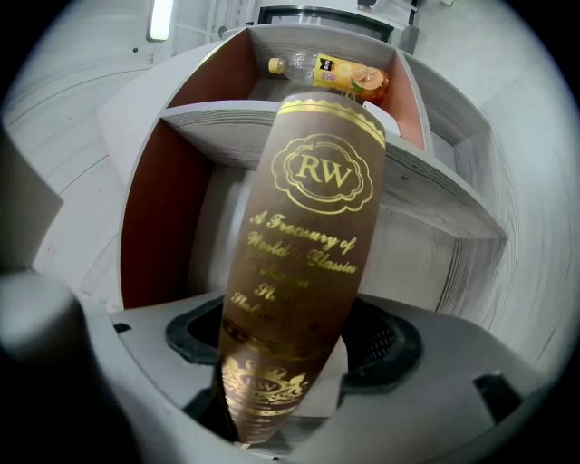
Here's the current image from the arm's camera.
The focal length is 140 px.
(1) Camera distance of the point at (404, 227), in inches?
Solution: 8.1 in
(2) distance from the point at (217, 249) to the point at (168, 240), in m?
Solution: 0.081 m
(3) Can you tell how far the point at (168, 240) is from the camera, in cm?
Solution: 16.4 cm
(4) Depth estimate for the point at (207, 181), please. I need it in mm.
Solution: 219 mm
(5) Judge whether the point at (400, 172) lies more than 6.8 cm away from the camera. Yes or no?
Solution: yes
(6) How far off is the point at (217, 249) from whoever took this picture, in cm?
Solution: 22.1 cm
